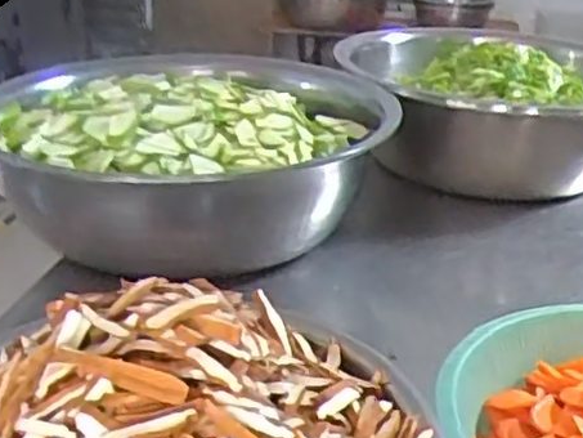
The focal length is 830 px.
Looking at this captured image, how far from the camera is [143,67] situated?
1310 millimetres

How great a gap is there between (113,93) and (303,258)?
0.319 metres

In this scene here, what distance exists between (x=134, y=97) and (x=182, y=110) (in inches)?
3.03

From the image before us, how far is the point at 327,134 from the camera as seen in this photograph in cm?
112.7

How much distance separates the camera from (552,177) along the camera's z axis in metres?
1.286

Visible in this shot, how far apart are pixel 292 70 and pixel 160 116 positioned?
375mm

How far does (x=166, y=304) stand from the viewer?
1.663ft

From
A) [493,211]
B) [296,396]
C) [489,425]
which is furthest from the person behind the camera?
[493,211]

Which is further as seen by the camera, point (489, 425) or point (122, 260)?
point (122, 260)

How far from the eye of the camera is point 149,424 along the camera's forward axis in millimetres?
449

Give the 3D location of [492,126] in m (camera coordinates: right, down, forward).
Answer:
(0.291, -0.134, 1.183)

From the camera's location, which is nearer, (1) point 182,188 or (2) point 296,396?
(2) point 296,396

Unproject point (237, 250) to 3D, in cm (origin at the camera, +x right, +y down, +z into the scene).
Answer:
(-6.2, 3.6, 96.0)

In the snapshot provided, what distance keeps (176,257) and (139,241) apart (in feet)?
0.154

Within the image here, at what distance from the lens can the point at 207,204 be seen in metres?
0.882

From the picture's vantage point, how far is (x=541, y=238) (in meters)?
1.164

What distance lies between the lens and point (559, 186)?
1.300 metres

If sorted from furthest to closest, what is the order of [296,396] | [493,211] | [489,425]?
1. [493,211]
2. [489,425]
3. [296,396]

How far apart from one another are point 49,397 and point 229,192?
0.417m

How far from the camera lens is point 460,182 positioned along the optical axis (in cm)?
129.6

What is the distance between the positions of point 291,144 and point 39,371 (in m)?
0.576

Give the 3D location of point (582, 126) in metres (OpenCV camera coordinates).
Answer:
(0.439, -0.139, 1.222)

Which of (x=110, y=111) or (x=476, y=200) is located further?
(x=476, y=200)
